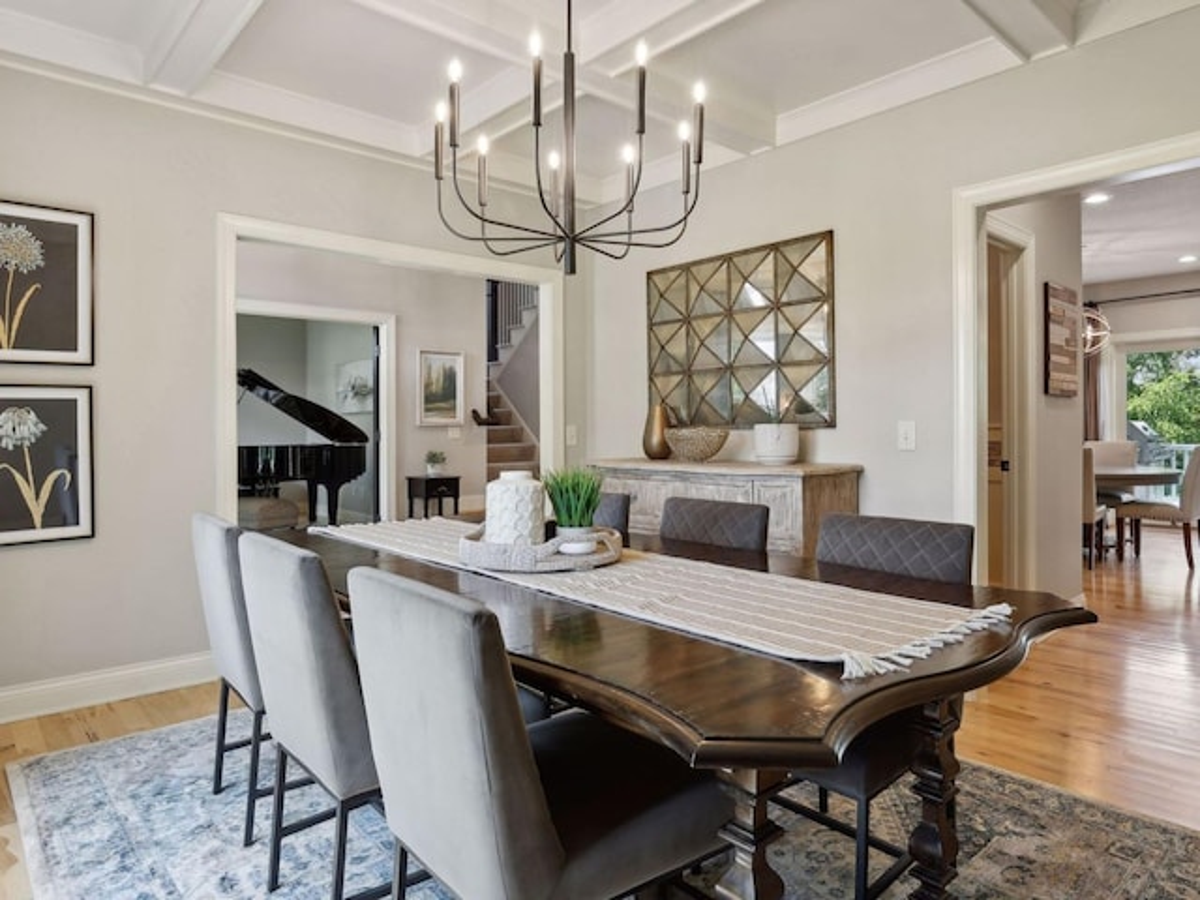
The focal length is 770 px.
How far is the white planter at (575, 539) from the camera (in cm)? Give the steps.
Endpoints: (556, 539), (597, 539)
Actual span ~ 11.7 cm
Span in pixels = 597 - 556 = 41 px
Depth = focal length * actual span / span in pixels = 770 * 11.7 / 41 = 219.7 cm
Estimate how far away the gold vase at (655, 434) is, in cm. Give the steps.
Endpoints: (653, 403), (658, 459)
Actual span ~ 31.0 cm
Span in pixels = sqrt((658 - 653)**2 + (459 - 403)**2) = 56 px
Depth = focal length * actual span / span in pixels = 770 * 31.0 / 56 = 426.2 cm
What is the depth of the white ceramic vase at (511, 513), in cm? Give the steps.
Endpoints: (514, 471), (514, 545)
Actual span ~ 20.9 cm
Span in pixels = 545 - 471 = 74 px
Depth = focal length * actual span / span in pixels = 770 * 20.9 / 74 = 217.5 cm
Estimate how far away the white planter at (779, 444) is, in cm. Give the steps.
Endpoints: (753, 444), (800, 444)
Actual span ~ 22.2 cm
Span in pixels = 800 - 753 = 47 px
Depth = focal length * actual span / span in pixels = 770 * 22.2 / 47 = 363.7 cm
